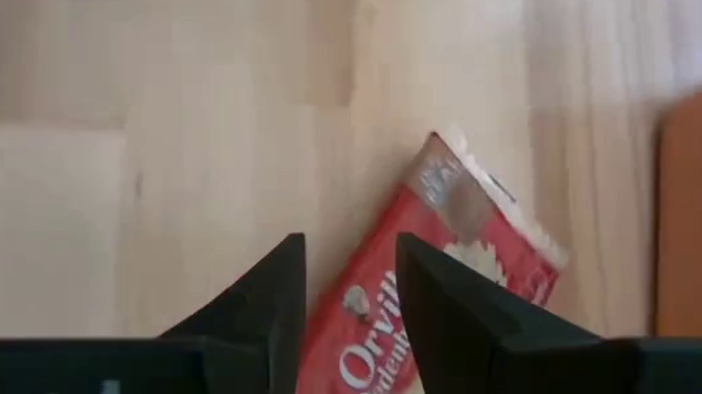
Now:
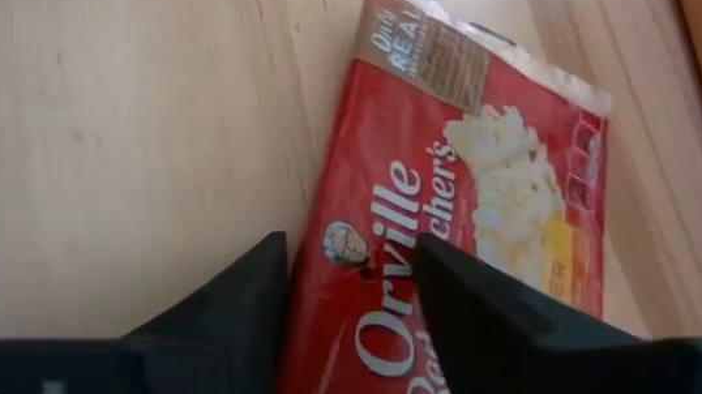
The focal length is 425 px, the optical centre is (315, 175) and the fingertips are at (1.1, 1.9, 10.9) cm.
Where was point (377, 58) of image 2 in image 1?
[419, 189]
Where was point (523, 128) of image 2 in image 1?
[495, 262]
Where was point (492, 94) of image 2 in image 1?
[483, 233]
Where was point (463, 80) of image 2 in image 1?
[468, 218]
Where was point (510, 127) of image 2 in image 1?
[487, 259]
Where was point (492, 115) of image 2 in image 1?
[478, 248]
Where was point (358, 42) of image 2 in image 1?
[407, 173]
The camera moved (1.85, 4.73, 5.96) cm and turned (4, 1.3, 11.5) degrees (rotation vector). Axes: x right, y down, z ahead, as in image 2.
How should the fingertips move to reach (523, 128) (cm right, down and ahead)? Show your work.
Same point in image 1: (495, 262)
Lens distortion: small
Corrected for the turn = (495, 262) rotated by (-4, -1.3, -11.5) degrees = (503, 255)
Disparity in y = 255 - 128 = 127 px
Pixels from centre = 255 - 175 = 80 px
Depth = (focal length * move down - pixels from centre * move ahead) / disparity = (425 * 4.73 - 80 * 5.96) / 127 = (2010.25 - 476.8) / 127 = 1533.45 / 127 = 12.1 cm
Right of the camera = (x - centre x) * depth / focal length = (523 - 315) * 12.1 / 425 = 5.9 cm
Down from the camera = (y - centre y) * depth / focal length = (128 - 175) * 12.1 / 425 = -1.3 cm
Offset = (right, down, depth) - fingertips = (5.9, -1.3, 12.1) - (1.1, 1.9, 10.9) = (4.8, -3.2, 1.2) cm
Would the fingertips close on that exact spot? no
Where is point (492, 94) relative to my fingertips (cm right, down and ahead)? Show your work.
Same point in image 1: (483, 233)
Lens distortion: small
Corrected for the turn = (483, 233) rotated by (-4, -1.3, -11.5) degrees = (485, 229)
Disparity in y = 229 - 94 = 135 px
Pixels from centre = 229 - 175 = 54 px
Depth = (focal length * move down - pixels from centre * move ahead) / disparity = (425 * 4.73 - 54 * 5.96) / 135 = (2010.25 - 321.84) / 135 = 1688.41 / 135 = 12.5 cm
Right of the camera = (x - centre x) * depth / focal length = (492 - 315) * 12.5 / 425 = 5.2 cm
Down from the camera = (y - centre y) * depth / focal length = (94 - 175) * 12.5 / 425 = -2.4 cm
Offset = (right, down, depth) - fingertips = (5.2, -2.4, 12.5) - (1.1, 1.9, 10.9) = (4.1, -4.3, 1.6) cm
Would the fingertips close on that exact spot? no
